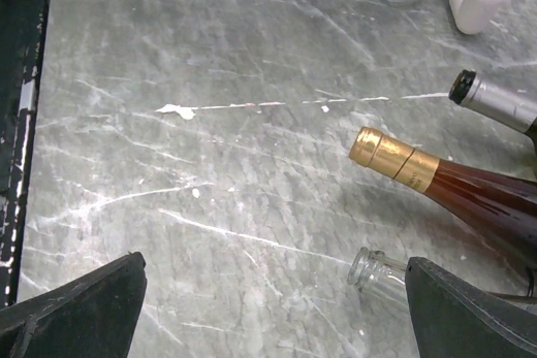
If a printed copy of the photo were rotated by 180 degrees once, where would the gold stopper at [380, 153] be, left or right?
left
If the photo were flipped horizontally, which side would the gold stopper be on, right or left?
left
